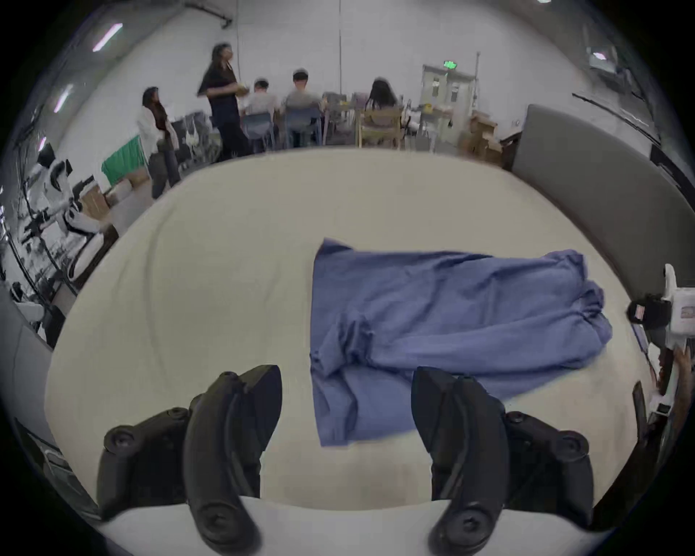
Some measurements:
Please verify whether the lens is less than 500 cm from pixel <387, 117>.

yep

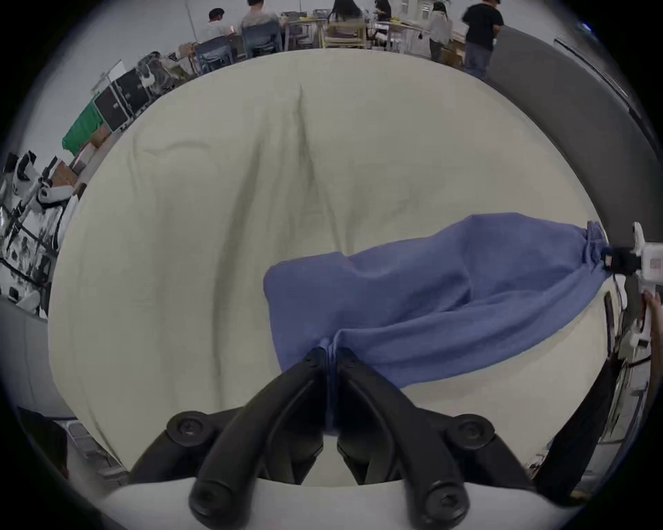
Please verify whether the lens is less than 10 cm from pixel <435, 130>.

nope

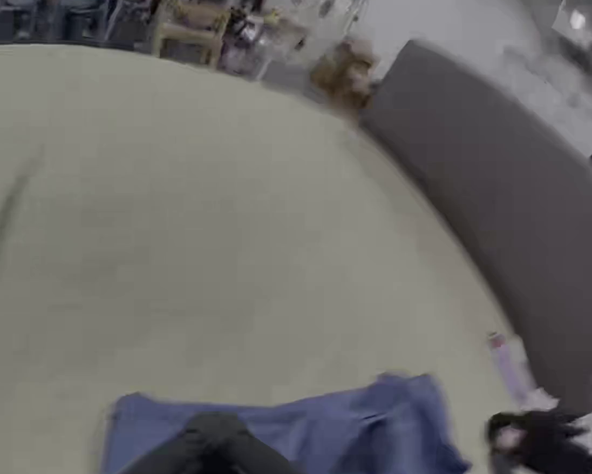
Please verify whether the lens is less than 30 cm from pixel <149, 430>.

yep

